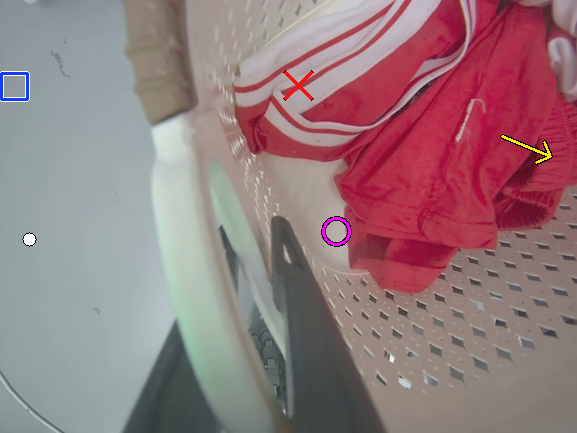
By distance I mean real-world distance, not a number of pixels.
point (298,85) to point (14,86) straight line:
0.495 metres.
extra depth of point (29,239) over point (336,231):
0.201 metres.
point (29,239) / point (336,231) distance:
0.525 metres.
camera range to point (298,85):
0.194 metres.
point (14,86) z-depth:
0.405 metres.
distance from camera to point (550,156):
0.202 metres.
